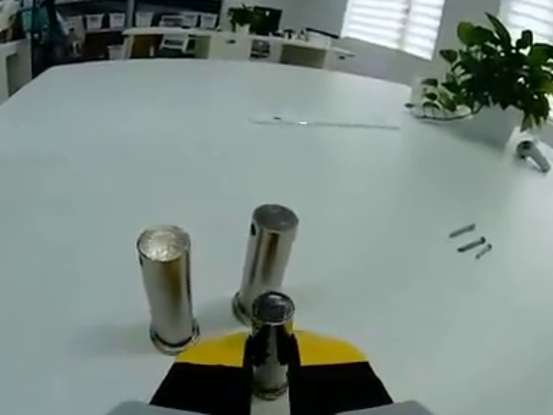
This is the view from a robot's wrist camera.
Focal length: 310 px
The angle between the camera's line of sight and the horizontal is 34 deg.
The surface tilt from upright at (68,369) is 90 deg.
